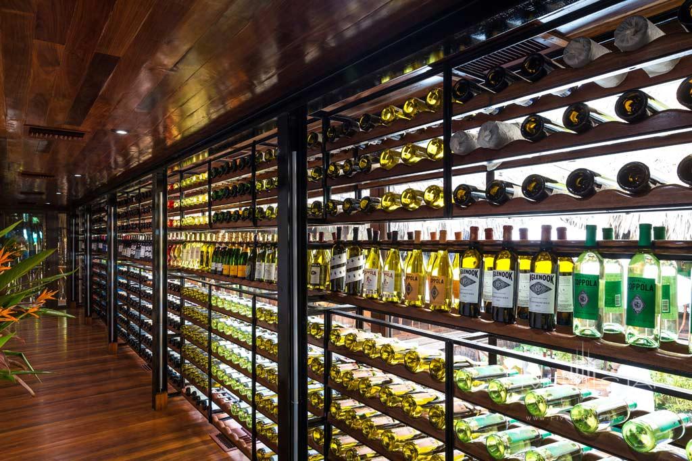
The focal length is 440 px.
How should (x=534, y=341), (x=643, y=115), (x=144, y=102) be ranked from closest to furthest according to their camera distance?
(x=643, y=115) < (x=534, y=341) < (x=144, y=102)

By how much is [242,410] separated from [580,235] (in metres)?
2.88

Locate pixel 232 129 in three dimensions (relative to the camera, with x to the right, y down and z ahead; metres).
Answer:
(-0.72, -0.65, 2.84)

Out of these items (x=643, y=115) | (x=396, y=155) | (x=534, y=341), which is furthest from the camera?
(x=396, y=155)

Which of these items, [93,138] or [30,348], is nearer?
[93,138]

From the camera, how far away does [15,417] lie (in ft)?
13.7

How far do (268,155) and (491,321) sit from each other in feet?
6.71

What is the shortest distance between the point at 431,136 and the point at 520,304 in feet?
2.38

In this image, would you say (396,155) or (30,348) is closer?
(396,155)

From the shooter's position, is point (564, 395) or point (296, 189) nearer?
point (564, 395)

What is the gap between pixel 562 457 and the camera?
1.42m

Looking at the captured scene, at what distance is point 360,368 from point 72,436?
2.96 metres

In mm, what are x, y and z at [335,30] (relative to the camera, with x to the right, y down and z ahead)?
(-38, -717, 1587)

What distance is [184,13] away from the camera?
1454 mm

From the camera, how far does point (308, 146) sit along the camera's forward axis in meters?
2.47

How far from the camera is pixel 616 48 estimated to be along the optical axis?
124cm

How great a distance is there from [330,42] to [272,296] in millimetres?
1705

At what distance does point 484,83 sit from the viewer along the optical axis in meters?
1.48

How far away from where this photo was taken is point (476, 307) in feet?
5.05

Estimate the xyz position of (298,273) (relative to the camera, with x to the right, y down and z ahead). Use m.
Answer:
(-0.24, 0.22, 2.28)

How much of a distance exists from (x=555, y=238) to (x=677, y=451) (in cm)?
67

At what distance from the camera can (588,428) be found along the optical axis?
1251 millimetres

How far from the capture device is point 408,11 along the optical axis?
1.45 m
